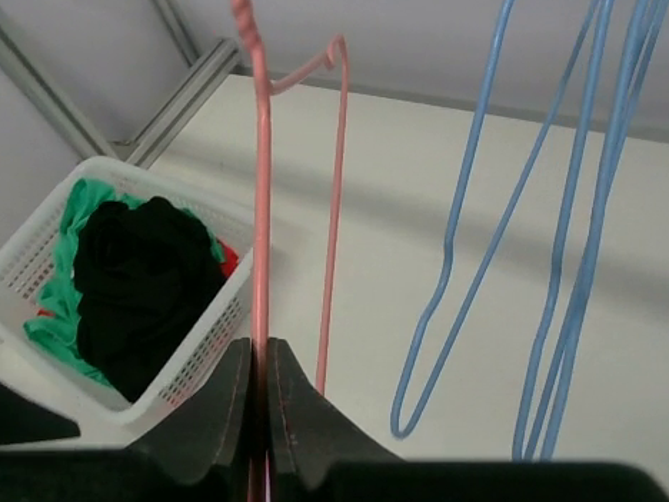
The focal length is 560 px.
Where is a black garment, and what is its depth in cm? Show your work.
Pixel: (149, 275)
Edge pixels: (80, 353), (184, 213)
Size in pixels = √((184 - 80)² + (353 - 213)²) = 174 px
True size ≈ 18.5 cm
Depth = focal length · true size / size in pixels = 560 · 18.5 / 174 = 59.5 cm
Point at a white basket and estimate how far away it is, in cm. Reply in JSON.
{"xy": [6, 289], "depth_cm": 73.4}
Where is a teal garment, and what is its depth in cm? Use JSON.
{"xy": [53, 332], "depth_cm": 61.4}
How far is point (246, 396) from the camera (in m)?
0.10
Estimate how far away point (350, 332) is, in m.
0.60
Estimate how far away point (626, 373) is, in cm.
48.7
